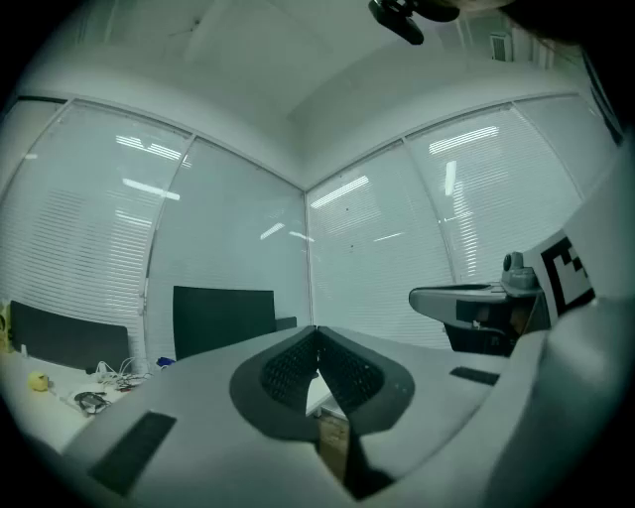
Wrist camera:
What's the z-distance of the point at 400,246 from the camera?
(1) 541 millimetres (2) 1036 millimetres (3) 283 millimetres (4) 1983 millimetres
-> 2
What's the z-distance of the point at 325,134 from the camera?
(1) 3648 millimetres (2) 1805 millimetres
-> 2
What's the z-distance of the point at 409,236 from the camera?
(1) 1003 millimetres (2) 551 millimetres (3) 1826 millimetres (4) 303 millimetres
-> 1
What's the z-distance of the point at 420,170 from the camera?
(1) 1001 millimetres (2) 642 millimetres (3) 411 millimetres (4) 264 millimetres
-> 1
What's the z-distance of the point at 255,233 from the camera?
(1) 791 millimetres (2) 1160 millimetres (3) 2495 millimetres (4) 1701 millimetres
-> 2
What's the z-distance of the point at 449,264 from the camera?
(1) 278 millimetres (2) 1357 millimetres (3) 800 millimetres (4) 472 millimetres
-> 3
